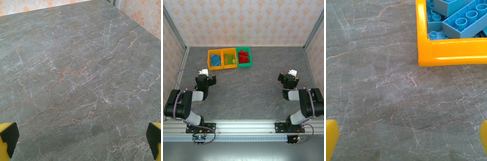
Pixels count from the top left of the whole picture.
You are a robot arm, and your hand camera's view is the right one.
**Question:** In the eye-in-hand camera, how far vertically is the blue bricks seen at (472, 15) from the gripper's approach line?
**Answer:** That's 60 millimetres up, gripper frame.

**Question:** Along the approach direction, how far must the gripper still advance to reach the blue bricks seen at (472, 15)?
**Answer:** 124 millimetres ahead.

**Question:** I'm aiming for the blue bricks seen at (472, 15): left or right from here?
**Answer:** I'd say right.

